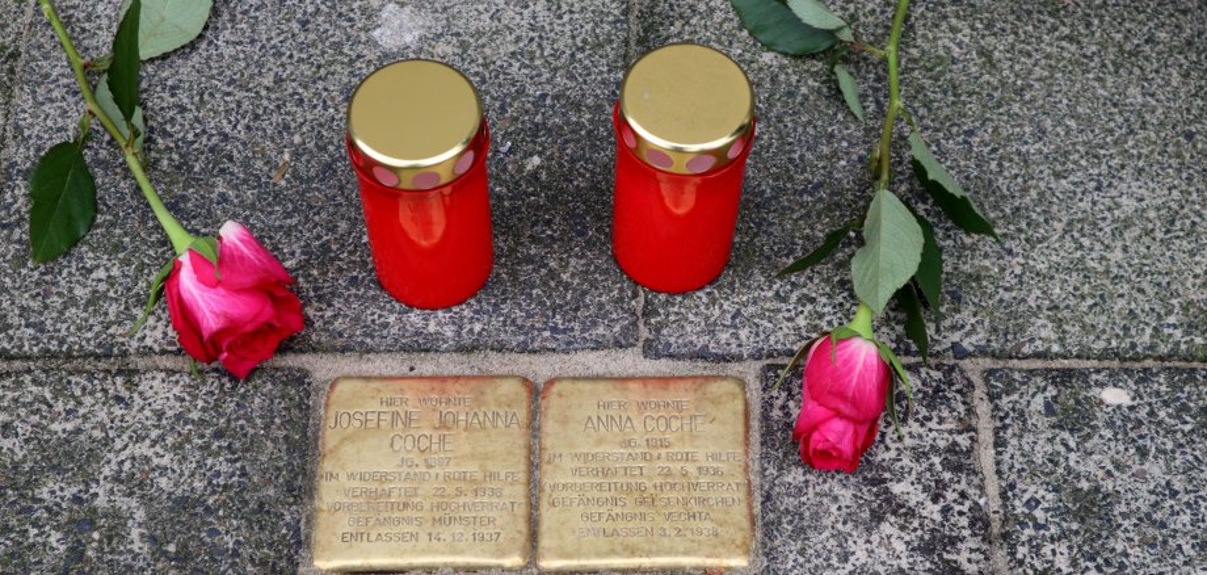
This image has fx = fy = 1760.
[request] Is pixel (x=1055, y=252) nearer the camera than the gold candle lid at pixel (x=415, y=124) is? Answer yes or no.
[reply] no
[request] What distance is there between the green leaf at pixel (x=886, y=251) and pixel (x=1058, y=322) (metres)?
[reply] About 0.120 m apart.
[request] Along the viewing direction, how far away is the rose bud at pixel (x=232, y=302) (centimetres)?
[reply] 82.7 cm.
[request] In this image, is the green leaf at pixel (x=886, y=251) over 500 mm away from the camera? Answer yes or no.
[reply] yes
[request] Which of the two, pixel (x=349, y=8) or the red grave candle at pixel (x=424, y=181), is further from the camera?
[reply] Pixel (x=349, y=8).
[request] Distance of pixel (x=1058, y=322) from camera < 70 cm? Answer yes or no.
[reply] no
